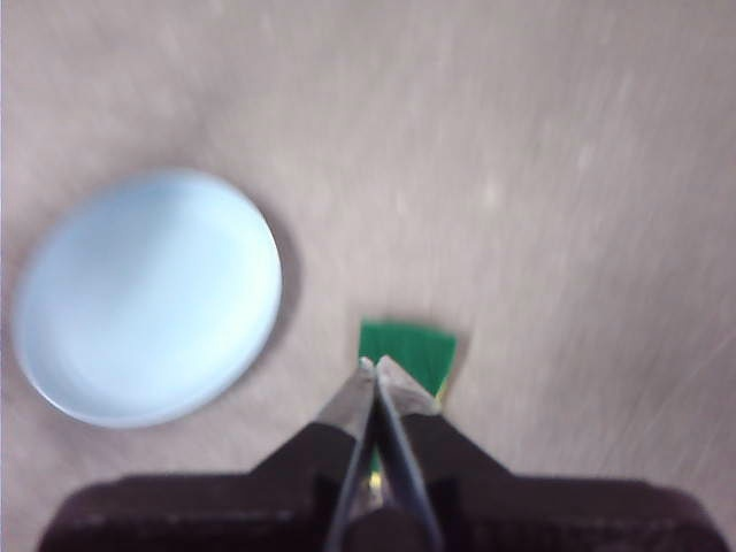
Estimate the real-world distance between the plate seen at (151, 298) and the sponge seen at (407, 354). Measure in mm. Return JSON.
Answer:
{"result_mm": 212}
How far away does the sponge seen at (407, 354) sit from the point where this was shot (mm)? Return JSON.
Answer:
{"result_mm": 345}
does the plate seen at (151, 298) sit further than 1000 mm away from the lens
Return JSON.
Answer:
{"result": false}
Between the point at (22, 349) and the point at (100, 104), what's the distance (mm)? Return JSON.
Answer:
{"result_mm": 266}
